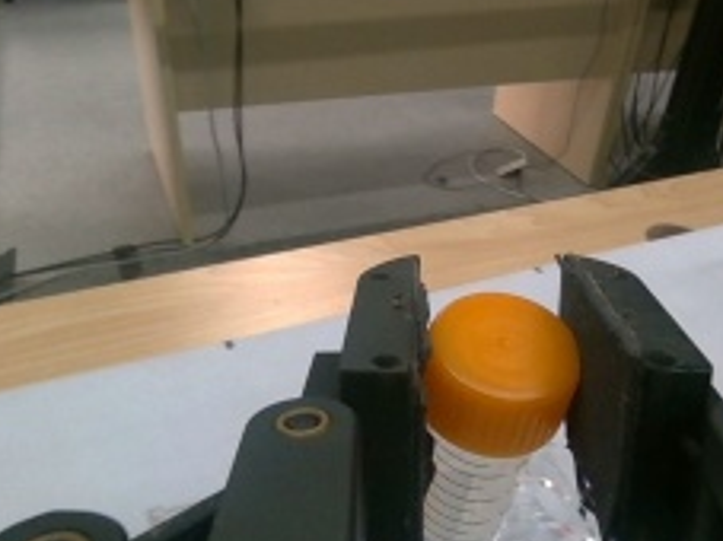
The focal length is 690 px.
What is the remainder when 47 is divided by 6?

Five

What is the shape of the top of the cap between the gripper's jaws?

Round

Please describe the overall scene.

A dark gripper is positioned around a tube with an orange cap and graduated markings, above a table with a white surface and a wooden edge. In the background, there is a light-coloured desk on a grey floor with several cables.

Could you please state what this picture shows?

The picture shows an orange-capped tube between the jaws of a dark gripper over a table, with a desk and cables in the background.

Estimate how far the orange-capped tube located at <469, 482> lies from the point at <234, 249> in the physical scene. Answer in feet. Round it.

5 feet.

